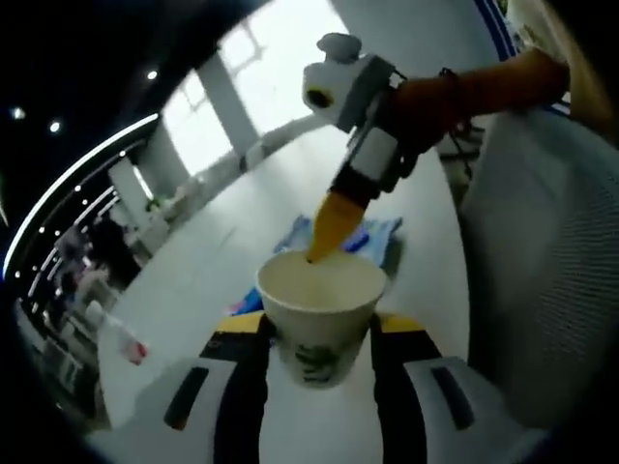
[request] How far does the camera sit from the surface at <229, 333>?
A. 6 inches B. 12 inches C. 3 inches D. 2 inches
[reply] C.
[request] How far does the camera sit from the surface at <281, 278>?
A. 8 inches B. 5 inches
[reply] B.
[request] How far does the camera sit from the surface at <387, 255>?
A. 8 inches B. 11 inches
[reply] B.
[request] How far does the camera sit from the surface at <191, 282>?
A. 31 inches B. 105 inches C. 17 inches D. 57 inches
[reply] C.
[request] How far does the camera sit from the surface at <365, 76>?
A. 9 inches B. 5 inches
[reply] B.
[request] How far does the camera sit from the surface at <481, 273>?
A. 7 inches B. 4 inches C. 2 inches D. 12 inches
[reply] A.
[request] If you measured straight from the surface at <249, 229> to the surface at <365, 76> with a ruler, what would you get?
A. 19 inches B. 42 inches C. 9 inches D. 90 inches
[reply] A.
[request] What distance is the surface at <249, 229> from the camera at?
A. 30 inches B. 21 inches C. 62 inches D. 43 inches
[reply] B.
